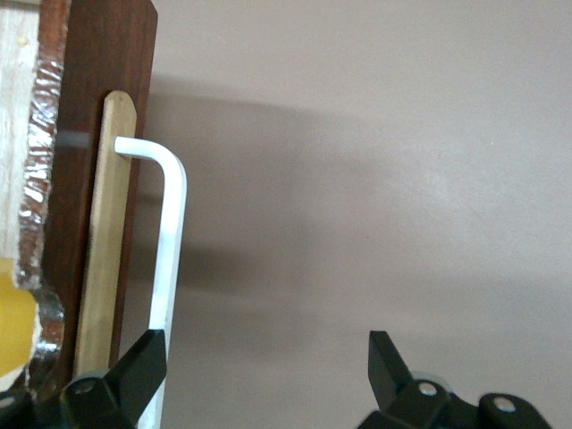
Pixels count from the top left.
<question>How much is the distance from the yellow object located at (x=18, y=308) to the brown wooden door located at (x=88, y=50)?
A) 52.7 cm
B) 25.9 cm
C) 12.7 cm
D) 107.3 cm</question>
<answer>C) 12.7 cm</answer>
